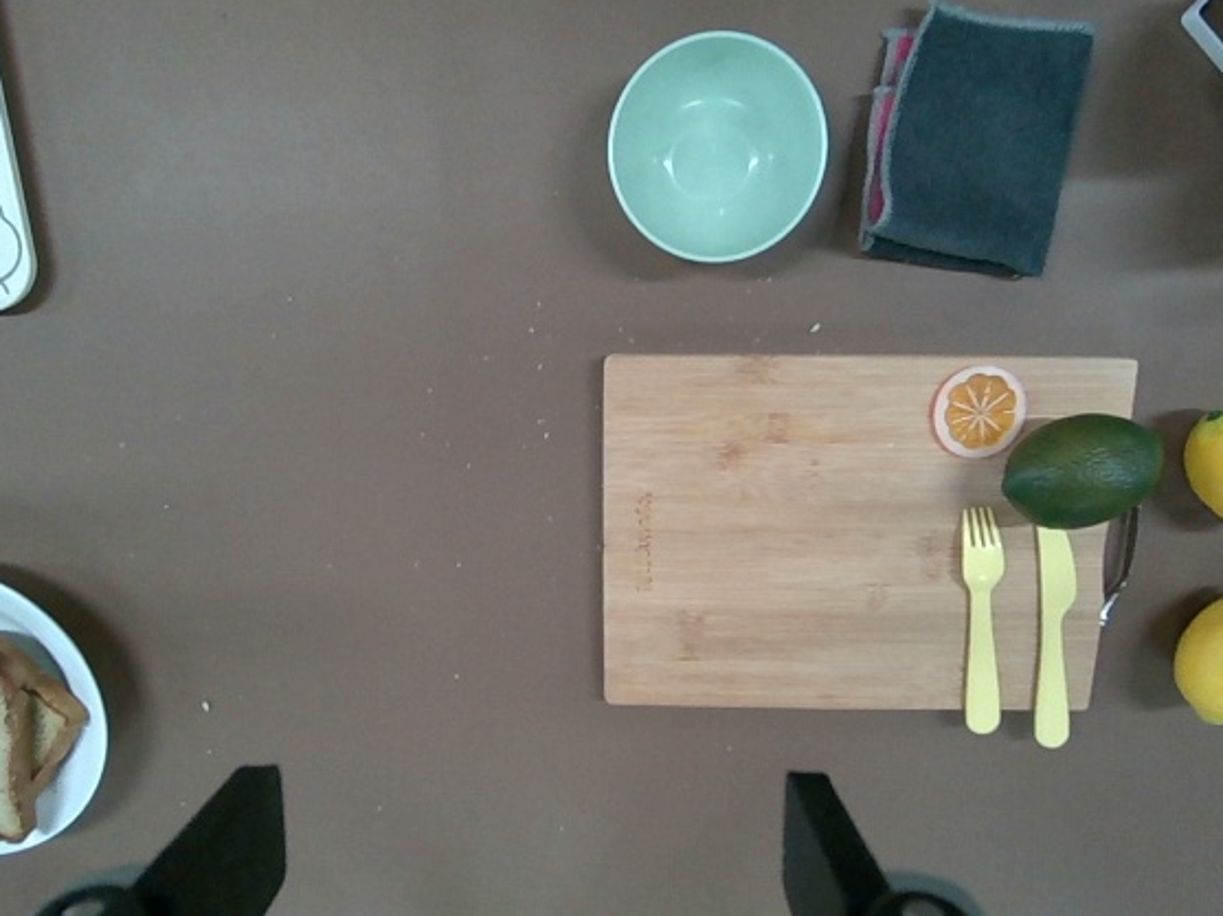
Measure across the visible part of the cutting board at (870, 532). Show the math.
Real span ≈ 23.8 cm
Edge pixels: (870, 356), (870, 708)
Span in the image = 708 - 356 = 352 px
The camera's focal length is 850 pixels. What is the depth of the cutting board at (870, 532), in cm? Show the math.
Distance = focal length * real span / span in the image = 850 * 23.8 / 352 = 57.5 cm
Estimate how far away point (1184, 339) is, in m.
0.525
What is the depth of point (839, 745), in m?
0.597
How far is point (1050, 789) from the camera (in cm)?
59.6
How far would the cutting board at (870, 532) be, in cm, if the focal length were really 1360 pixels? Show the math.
Distance = focal length * real span / span in the image = 1360 * 23.8 / 352 = 92.0 cm
